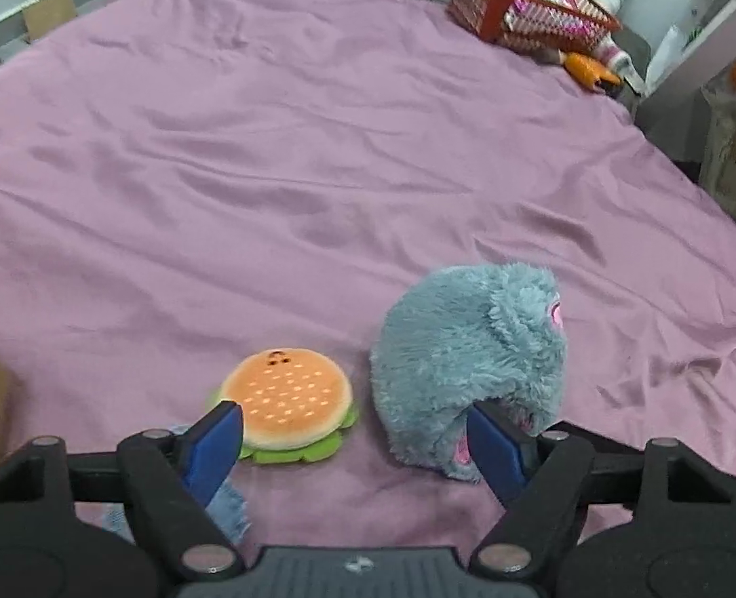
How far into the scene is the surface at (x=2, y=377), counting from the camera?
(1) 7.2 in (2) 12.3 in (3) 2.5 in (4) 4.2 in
1
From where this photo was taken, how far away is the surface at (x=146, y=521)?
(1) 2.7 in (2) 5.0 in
1
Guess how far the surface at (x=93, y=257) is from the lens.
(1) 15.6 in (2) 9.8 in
2
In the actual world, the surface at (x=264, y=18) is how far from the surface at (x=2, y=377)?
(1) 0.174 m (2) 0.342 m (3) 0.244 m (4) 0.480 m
2
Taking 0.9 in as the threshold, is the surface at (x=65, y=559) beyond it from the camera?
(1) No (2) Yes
2
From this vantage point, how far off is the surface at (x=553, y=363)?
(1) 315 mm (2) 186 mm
2
